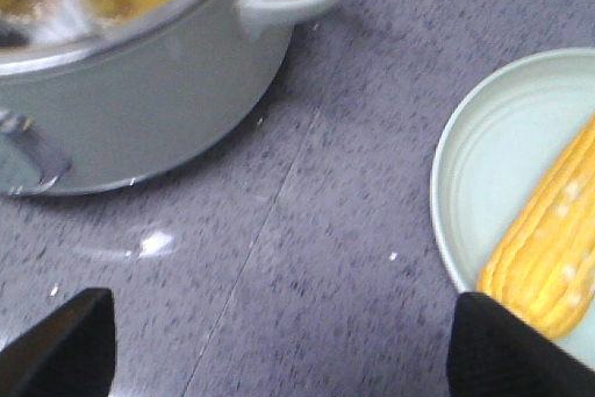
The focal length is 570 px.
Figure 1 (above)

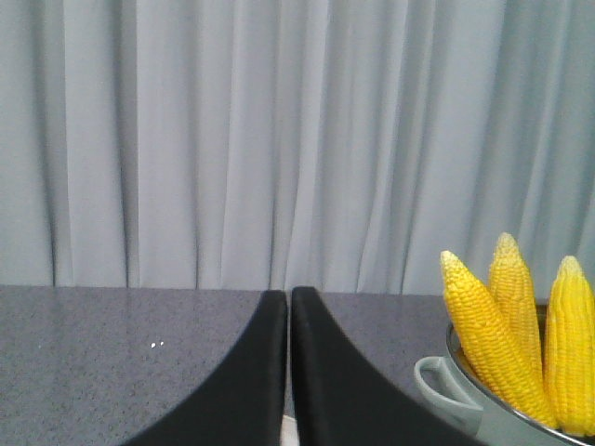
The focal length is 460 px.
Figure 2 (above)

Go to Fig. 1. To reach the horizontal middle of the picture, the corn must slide left.
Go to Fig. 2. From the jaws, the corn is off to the right as seen in the photo.
